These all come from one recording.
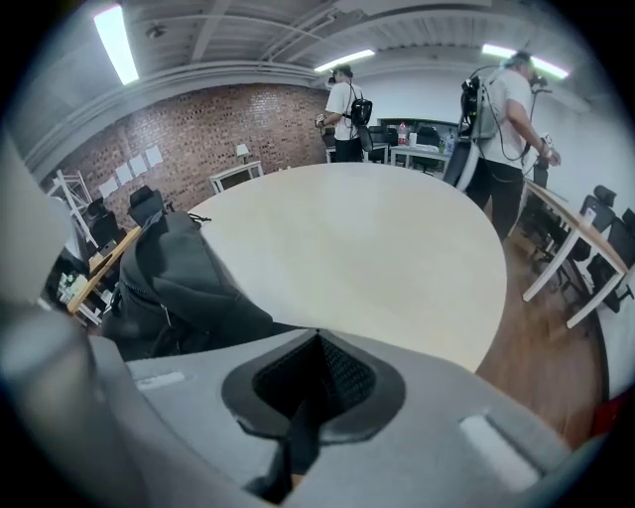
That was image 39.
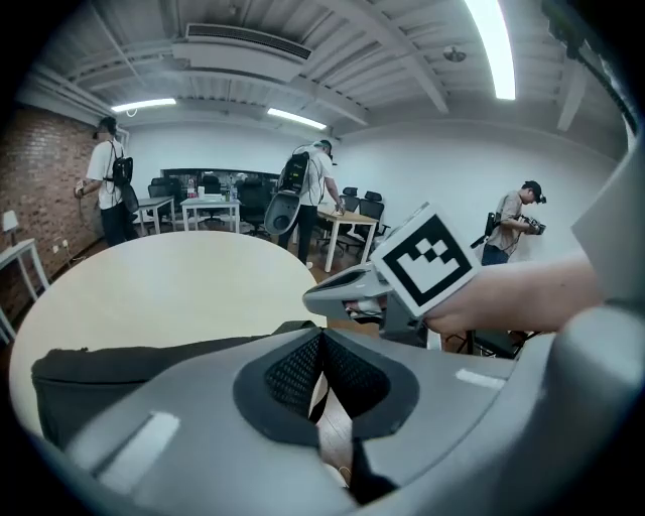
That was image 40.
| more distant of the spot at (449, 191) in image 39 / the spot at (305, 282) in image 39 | spot at (449, 191) in image 39 |
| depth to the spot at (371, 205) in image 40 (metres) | 2.778 |
